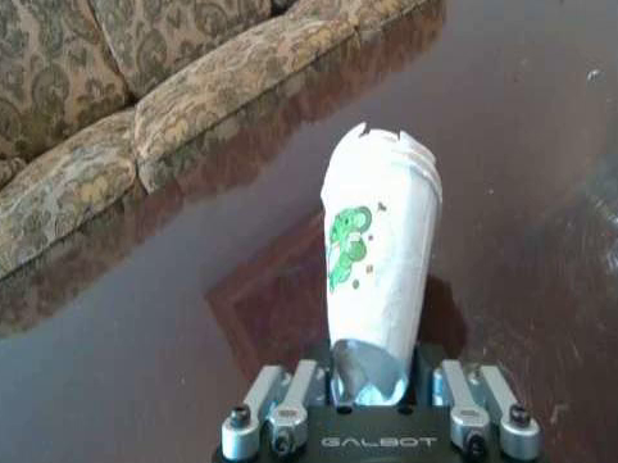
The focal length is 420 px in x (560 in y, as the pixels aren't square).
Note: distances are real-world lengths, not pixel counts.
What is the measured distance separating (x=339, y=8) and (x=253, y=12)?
0.402m

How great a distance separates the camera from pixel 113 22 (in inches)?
51.44

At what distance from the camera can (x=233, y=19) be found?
137.8 centimetres

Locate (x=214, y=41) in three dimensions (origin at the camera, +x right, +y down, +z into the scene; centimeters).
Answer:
(-30.3, -46.3, 137.3)

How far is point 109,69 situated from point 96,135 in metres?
0.250

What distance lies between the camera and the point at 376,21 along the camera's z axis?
971 millimetres

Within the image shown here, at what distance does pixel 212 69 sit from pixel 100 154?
0.302 metres

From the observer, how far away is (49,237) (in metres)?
0.861

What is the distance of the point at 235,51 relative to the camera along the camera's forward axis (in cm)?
111.1

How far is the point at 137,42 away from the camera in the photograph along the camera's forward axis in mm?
1325

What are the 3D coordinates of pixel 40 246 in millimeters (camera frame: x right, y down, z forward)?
(-524, 22, 858)

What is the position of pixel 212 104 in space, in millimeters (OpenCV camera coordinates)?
(-207, -207, 918)

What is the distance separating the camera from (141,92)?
1348 millimetres

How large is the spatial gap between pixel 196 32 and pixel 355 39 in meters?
0.637

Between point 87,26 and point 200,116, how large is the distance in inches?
25.10

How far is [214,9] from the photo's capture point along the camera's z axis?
1.363 metres

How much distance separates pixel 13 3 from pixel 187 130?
736 mm

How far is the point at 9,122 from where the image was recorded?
4.113 feet
